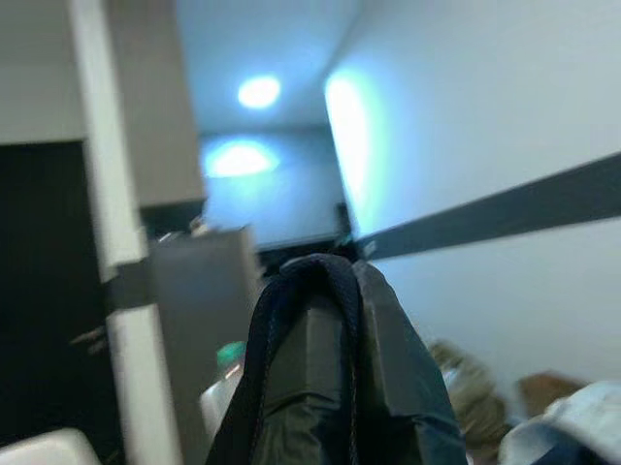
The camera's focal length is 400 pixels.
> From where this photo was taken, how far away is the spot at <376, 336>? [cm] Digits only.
6.9
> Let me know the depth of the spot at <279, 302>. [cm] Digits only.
8.0
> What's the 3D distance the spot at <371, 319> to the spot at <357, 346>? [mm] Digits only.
6
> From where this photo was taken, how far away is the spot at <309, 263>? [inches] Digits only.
3.2
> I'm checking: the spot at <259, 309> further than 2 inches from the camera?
Yes.
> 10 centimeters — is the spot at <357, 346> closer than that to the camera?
Yes.
